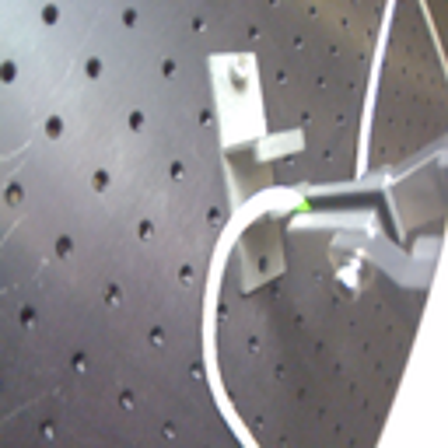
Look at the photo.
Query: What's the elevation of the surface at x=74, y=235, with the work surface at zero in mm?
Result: 0 mm
